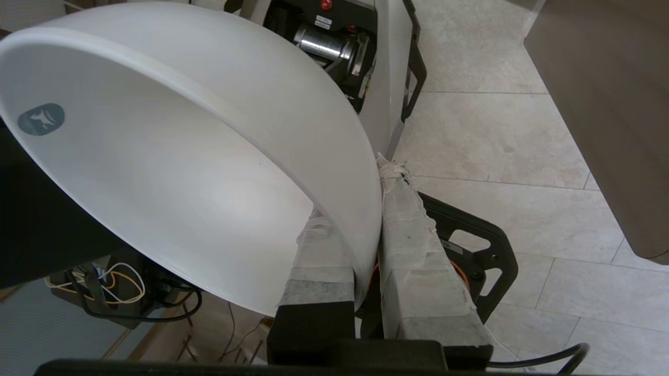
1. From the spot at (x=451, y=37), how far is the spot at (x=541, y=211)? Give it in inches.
28.3 in.
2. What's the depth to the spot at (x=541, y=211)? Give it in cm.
123.8 cm.
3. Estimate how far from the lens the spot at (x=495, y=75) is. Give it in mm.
1026 mm.
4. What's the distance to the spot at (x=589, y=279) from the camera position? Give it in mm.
1332 mm.
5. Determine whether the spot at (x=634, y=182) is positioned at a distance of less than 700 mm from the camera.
Yes.
